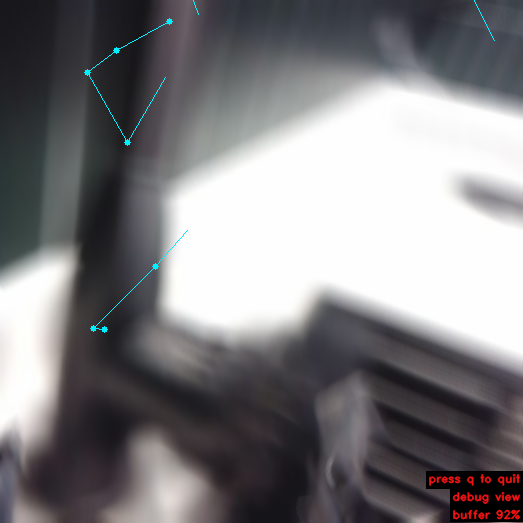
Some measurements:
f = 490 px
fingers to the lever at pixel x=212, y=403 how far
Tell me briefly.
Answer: 5.3cm, roughly.
